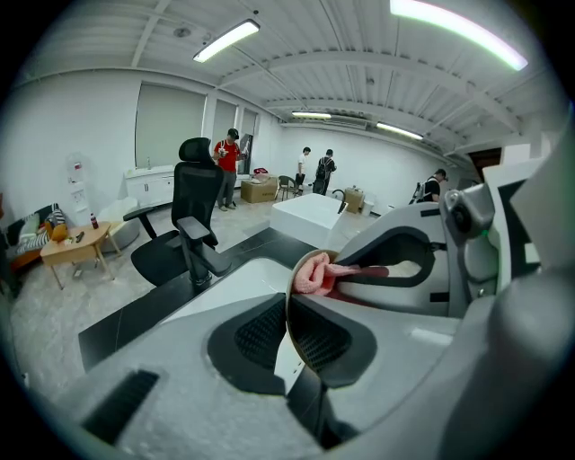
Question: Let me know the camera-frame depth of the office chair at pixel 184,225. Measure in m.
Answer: About 0.252 m

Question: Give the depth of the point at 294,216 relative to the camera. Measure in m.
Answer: About 1.477 m

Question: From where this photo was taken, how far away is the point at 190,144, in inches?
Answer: About 30.5 in

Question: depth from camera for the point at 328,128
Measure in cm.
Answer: About 413.0 cm

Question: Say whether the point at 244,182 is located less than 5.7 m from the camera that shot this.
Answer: Yep

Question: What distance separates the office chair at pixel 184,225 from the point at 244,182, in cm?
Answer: About 332.4 cm

